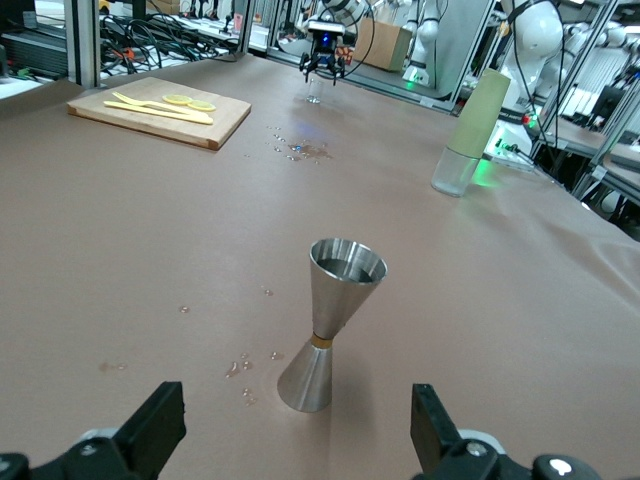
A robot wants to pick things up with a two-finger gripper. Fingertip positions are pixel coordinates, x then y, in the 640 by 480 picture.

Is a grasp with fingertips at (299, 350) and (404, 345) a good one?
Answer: No

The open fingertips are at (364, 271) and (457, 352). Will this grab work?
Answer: No

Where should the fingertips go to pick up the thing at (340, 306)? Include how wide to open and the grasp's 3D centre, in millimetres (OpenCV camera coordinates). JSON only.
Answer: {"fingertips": [[283, 279], [387, 316]], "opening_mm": 69, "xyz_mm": [7, 34, 244]}

